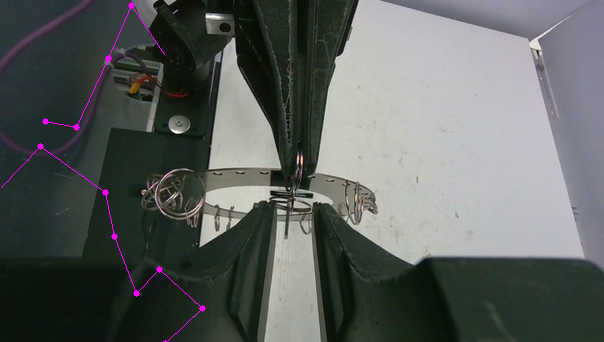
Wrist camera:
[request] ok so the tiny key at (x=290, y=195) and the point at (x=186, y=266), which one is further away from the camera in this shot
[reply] the tiny key at (x=290, y=195)
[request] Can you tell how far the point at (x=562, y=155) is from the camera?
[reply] 66.2 centimeters
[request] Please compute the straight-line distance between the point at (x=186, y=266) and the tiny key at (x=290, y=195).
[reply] 7.2 centimeters
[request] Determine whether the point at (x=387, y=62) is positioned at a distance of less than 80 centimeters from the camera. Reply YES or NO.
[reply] YES
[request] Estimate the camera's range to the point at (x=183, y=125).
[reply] 44.3 centimeters
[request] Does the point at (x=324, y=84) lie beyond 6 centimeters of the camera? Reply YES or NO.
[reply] YES
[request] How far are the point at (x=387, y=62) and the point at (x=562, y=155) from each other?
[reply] 44.2 centimeters
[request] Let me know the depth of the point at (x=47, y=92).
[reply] 41.4 centimeters
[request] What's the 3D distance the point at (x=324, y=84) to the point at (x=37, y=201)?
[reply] 42.0 centimeters
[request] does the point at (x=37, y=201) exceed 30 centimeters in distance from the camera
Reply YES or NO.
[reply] YES
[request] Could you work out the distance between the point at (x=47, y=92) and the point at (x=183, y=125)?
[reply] 18.2 centimeters
